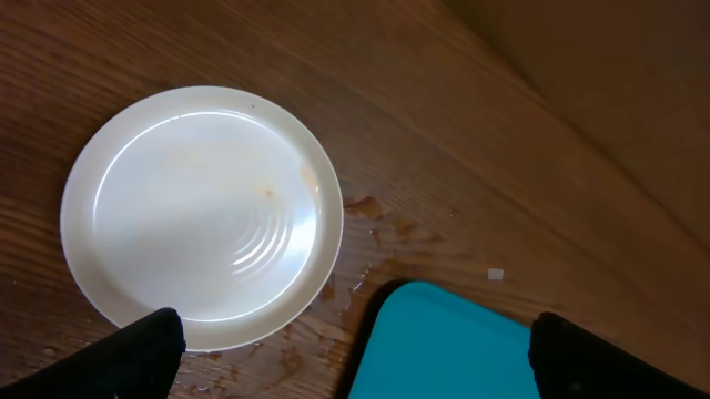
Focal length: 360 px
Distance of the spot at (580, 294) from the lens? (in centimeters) The camera is 50.4 cm from the spot at (580, 294).
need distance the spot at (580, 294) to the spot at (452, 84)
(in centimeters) It comes to 34.9 cm.
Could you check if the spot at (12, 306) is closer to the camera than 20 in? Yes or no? yes
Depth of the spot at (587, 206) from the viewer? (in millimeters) 527 mm, roughly.
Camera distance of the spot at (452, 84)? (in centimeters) It's roughly 41.2 cm from the lens.
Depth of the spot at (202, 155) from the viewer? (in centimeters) 27.1 cm or so.
